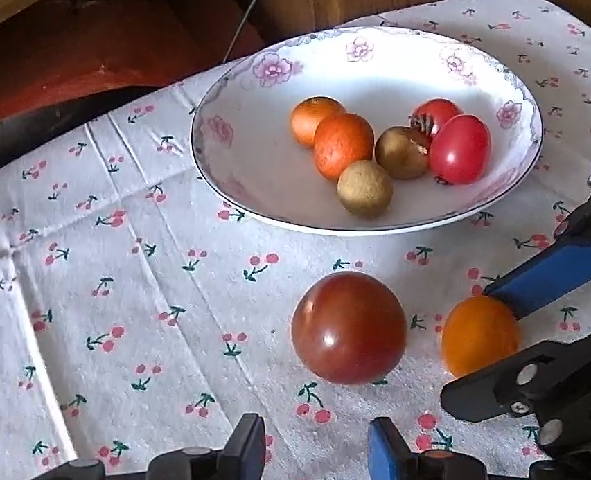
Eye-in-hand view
Prompt: I'd like the distance from the camera to point (412,208). Give it in millimetres.
Response: 243 mm

Prompt: Point (319,311) and point (440,323): which is further from the camera?
Response: point (440,323)

Prompt: What's the camera depth reading for point (513,240) in millimetres?
Response: 232 mm

Prompt: Please tell me the depth of point (201,142) as seen from the camera. Give it in millimetres.
Response: 263 mm

Prompt: What's nearer the camera in this picture, point (448,436) or point (341,37)?
Response: point (448,436)

Prompt: I need the actual distance from point (513,240) to point (201,142), not the on-screen one. Give it in millimetres.
Response: 163 mm

Prompt: What's the spatial distance between point (341,37) and point (440,323) in millimetres?
Response: 204 mm

